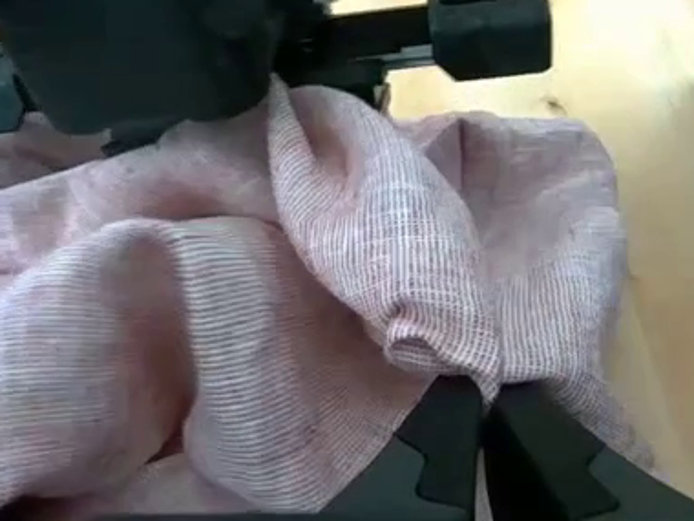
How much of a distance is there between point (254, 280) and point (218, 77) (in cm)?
4.5

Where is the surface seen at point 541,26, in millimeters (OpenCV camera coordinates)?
(59, -71, 176)

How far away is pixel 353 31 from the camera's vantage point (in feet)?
0.62

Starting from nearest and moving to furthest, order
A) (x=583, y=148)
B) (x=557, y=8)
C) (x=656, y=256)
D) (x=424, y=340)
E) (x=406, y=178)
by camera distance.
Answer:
1. (x=424, y=340)
2. (x=406, y=178)
3. (x=583, y=148)
4. (x=656, y=256)
5. (x=557, y=8)

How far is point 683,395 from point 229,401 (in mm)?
162

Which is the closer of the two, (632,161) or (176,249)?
(176,249)

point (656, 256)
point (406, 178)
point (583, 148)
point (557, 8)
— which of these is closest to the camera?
point (406, 178)

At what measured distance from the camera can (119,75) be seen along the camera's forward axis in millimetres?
133

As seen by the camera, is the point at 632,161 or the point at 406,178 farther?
the point at 632,161

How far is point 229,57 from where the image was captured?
13.2cm

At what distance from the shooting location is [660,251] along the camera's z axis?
231 millimetres

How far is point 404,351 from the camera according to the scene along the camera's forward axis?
102 mm

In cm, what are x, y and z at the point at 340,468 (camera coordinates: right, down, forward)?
(-0.1, 4.5, 12.7)

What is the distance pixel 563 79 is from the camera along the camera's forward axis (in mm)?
297

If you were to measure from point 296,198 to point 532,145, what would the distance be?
0.232 ft

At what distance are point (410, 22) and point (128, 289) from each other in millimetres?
116

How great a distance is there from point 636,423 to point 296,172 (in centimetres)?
14.8

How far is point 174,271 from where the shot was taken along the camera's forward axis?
13.1cm

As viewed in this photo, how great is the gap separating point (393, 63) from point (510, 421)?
142 millimetres

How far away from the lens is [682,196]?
0.24m

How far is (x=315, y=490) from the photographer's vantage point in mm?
124

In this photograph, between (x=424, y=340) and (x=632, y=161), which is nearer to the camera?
(x=424, y=340)

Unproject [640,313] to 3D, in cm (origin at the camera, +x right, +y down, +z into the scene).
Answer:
(11.4, 2.0, 21.7)
